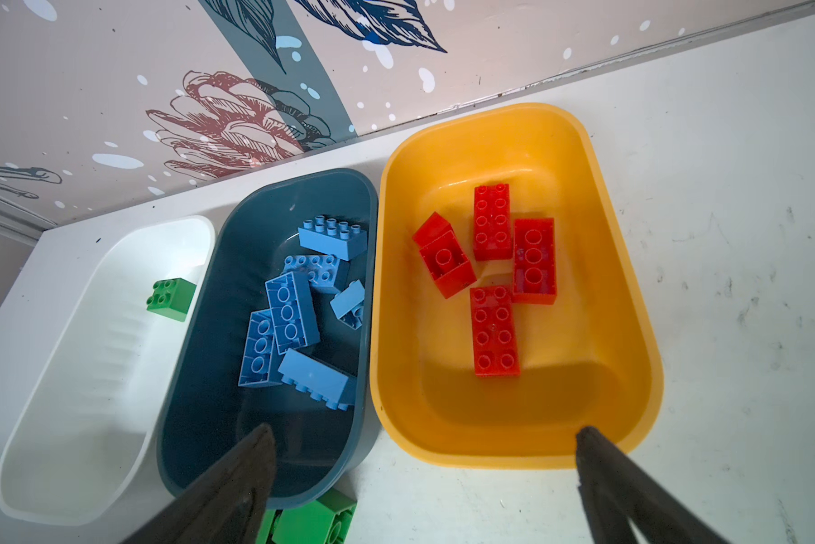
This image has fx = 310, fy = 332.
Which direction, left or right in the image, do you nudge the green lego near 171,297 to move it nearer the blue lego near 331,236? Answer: Right
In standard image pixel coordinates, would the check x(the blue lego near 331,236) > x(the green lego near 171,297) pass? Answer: Yes
